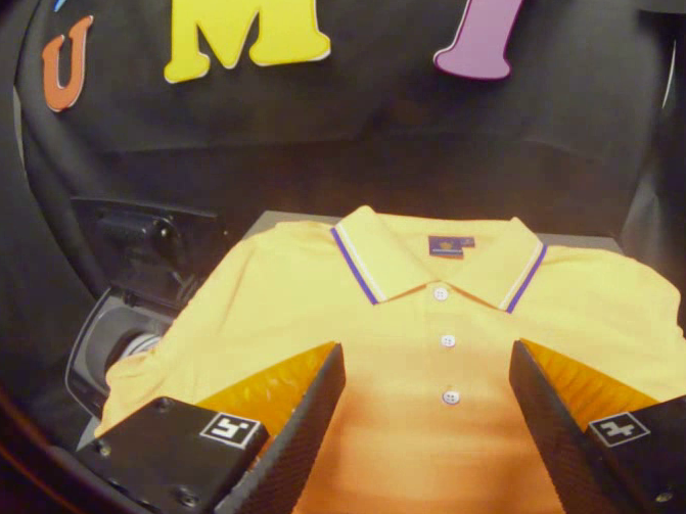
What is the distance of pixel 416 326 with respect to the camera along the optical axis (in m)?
0.19

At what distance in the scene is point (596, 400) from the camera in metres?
0.08

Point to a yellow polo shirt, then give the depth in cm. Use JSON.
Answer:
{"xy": [422, 327], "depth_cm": 18.4}

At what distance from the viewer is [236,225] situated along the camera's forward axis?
2.640ft

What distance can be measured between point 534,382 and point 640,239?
1.781ft

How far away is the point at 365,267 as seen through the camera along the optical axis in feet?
0.77

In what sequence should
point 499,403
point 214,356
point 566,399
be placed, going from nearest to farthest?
point 566,399 < point 499,403 < point 214,356

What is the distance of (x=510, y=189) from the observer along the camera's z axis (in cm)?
57.8

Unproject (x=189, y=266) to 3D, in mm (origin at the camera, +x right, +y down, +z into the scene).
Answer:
(-217, 21, 424)

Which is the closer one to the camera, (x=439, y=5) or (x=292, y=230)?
(x=292, y=230)

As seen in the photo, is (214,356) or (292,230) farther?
(292,230)

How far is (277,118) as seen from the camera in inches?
22.44

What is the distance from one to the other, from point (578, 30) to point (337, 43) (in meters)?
0.41

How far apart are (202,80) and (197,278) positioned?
0.44 meters

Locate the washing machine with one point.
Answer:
(109, 336)

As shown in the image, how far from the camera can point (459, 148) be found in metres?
0.55

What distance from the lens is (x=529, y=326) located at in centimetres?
16.7

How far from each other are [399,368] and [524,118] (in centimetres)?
54.4

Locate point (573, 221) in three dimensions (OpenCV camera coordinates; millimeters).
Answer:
(442, -71, 524)
